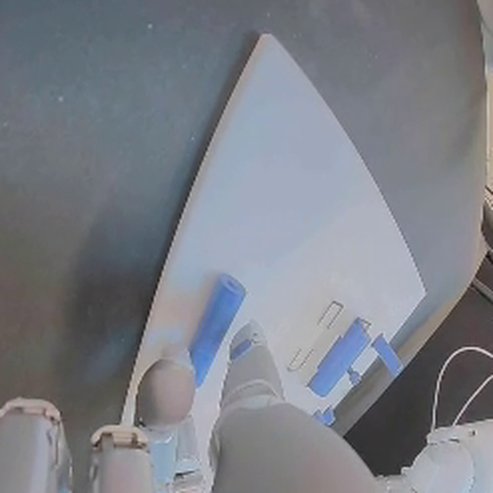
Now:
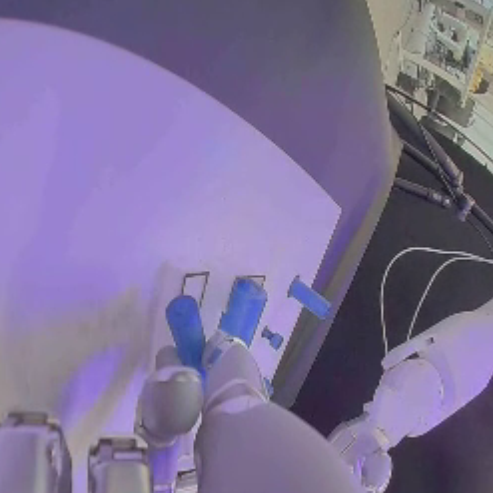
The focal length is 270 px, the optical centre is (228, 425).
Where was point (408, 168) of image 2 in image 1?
[486, 273]
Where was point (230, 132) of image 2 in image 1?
[383, 214]
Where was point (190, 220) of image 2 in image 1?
[344, 261]
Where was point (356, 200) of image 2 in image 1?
[439, 287]
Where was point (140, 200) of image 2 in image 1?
[329, 235]
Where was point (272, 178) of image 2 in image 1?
[393, 253]
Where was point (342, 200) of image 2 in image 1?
[429, 284]
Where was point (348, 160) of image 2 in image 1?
[442, 254]
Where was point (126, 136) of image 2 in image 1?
[339, 194]
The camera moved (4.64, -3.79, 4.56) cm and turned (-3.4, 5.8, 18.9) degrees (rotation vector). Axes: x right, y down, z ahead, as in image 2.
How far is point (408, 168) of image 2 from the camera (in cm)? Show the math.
Same point in image 1: (486, 273)
Lens distortion: too large to triangulate
Depth by eye ≈ 48.6 cm
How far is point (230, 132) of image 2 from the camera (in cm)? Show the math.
Same point in image 1: (383, 214)
Lens distortion: too large to triangulate
Depth by eye ≈ 10.2 cm
